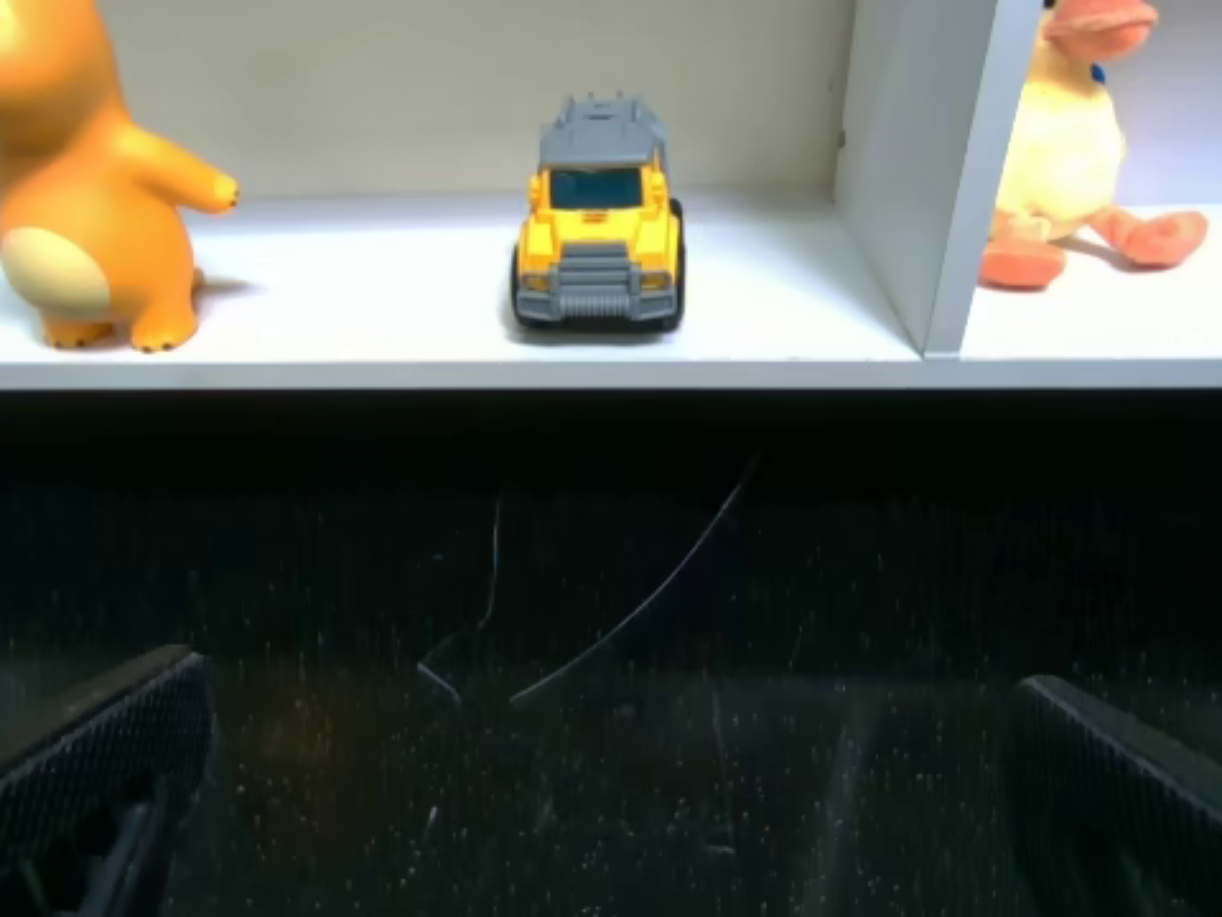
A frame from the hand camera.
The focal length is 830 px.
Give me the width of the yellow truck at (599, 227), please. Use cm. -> 5.3 cm
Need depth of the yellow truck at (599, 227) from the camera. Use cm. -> Its depth is about 27.7 cm.
